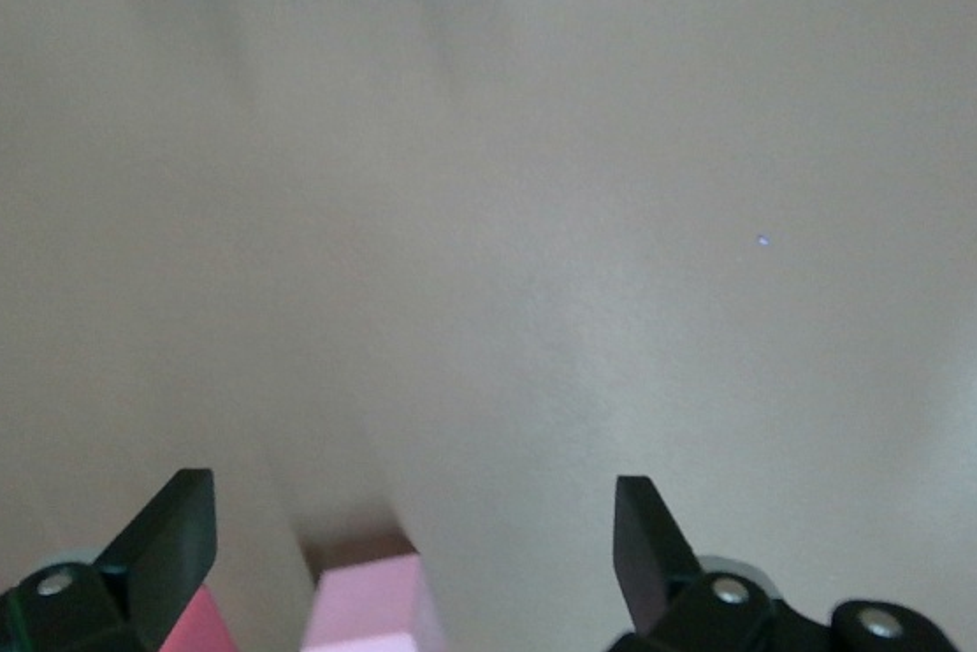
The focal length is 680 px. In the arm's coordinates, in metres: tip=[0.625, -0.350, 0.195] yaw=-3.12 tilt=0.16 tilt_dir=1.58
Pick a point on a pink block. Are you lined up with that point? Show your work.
Pink block: pixel (364, 610)
Spot straight below the gripper: (439, 277)
Error right in the picture ≈ -0.045 m
Error up in the picture ≈ -0.182 m
Picture right, in the arm's axes = (cos(yaw), sin(yaw)) = (cos(-3.12), sin(-3.12)) = (-1.000, -0.022)
Picture up, in the arm's axes = (-sin(yaw), cos(yaw)) = (0.022, -1.000)
Move = error right · picture right + error up · picture up = -0.045 · (-1.000, -0.022) + (-0.182) · (0.022, -1.000) = (0.041, 0.183) m
New position = tip + move = (0.625, -0.350) + (0.041, 0.183) = (0.666, -0.167) m
Distance to move = √(0.041² + 0.183²) = 0.188 m
Lined up (within 0.02 m)? 0.188 ≥ 0.02, so no
